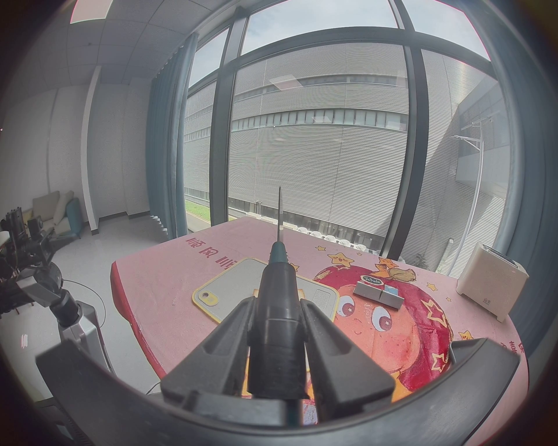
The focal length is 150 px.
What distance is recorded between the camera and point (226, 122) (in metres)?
1.186

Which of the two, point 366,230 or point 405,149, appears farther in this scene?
point 366,230

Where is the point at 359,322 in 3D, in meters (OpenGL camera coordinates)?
(0.153, -0.189, -0.237)

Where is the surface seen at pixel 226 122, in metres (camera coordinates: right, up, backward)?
(-0.478, 0.919, -1.191)

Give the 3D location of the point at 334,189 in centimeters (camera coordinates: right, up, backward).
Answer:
(35.5, 22.0, -93.3)

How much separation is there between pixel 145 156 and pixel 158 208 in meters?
1.073

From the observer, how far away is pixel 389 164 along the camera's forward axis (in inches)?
28.13

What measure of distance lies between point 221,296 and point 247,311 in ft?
0.796

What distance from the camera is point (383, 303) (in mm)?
277

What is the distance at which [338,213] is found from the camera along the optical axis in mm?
959

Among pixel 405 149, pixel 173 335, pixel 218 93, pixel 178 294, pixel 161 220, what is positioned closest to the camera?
pixel 173 335

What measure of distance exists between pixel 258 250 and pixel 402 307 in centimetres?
41.3

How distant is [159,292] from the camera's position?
248mm

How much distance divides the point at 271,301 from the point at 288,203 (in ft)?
3.565

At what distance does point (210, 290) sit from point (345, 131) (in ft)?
3.338

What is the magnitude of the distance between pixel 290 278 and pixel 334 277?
33.5 cm

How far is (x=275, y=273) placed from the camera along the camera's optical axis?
82 millimetres

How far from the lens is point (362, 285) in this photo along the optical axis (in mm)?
302

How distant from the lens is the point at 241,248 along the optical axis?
45.7cm

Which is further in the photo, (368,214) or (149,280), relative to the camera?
(368,214)

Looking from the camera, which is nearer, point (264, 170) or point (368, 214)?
point (368, 214)

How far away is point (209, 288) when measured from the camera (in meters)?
0.284

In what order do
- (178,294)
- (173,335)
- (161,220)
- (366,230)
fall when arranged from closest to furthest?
(173,335)
(178,294)
(366,230)
(161,220)
